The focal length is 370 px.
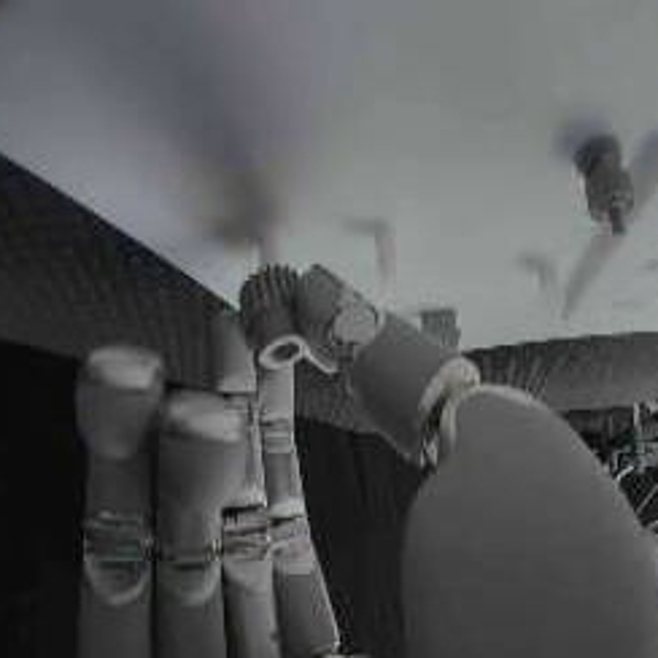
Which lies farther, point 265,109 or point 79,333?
point 79,333

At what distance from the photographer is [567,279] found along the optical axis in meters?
0.154

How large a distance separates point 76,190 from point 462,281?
0.152 meters

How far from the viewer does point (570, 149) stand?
0.090 metres

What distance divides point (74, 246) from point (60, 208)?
2.0 centimetres

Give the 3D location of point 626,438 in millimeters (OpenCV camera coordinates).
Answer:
(1066, 244, 1013)

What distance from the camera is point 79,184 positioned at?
0.302 ft

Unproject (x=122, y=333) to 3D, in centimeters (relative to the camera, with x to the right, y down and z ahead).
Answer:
(-11.4, -0.3, 18.6)

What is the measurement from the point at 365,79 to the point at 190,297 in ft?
0.403

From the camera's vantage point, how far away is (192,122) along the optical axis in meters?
0.085

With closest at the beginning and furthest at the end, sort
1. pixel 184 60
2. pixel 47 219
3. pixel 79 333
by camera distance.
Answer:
pixel 184 60 < pixel 47 219 < pixel 79 333

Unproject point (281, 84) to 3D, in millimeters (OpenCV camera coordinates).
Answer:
(-11, -45, 80)

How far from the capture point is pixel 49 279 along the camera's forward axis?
13.4 cm

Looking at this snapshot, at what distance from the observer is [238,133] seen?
91 mm

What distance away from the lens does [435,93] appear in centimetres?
8.2

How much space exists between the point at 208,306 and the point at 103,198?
84mm

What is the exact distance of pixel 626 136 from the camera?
0.080 meters

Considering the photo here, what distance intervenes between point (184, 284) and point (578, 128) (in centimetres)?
15.4

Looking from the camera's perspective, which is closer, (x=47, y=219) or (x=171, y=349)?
(x=47, y=219)

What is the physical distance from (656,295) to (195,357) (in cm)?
27.0

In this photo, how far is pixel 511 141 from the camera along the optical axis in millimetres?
92

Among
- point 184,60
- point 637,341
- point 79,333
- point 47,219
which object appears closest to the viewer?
point 184,60
